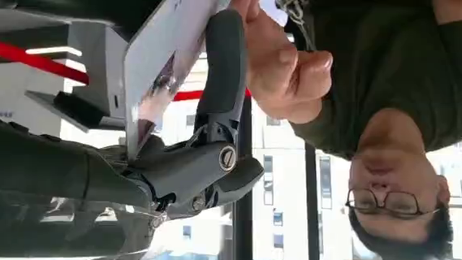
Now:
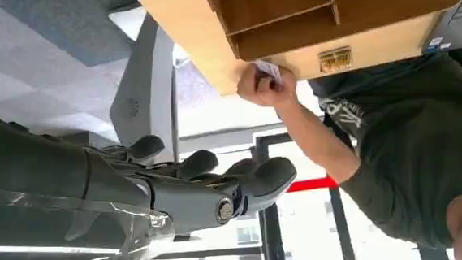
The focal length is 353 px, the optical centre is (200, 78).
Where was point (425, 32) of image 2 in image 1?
out of view
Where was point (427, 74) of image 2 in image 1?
out of view
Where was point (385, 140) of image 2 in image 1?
[329, 43]
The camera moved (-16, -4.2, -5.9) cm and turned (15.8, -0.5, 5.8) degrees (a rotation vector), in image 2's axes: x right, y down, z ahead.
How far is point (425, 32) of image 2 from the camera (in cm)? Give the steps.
In image 1: out of view, so can't triangulate
Depth by eye ≈ 59.7 cm
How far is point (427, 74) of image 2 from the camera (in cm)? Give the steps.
In image 1: out of view, so can't triangulate
Depth by eye ≈ 93.4 cm
